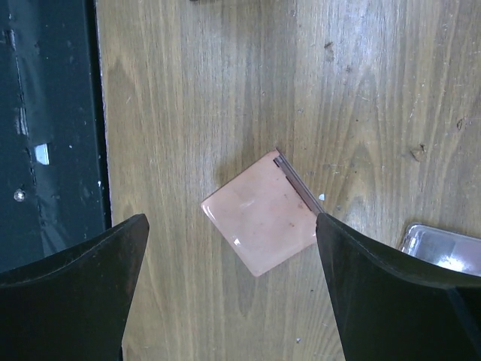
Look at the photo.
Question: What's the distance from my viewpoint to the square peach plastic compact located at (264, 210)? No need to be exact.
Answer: 198 mm.

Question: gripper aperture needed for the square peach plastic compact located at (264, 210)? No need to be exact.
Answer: 65 mm.

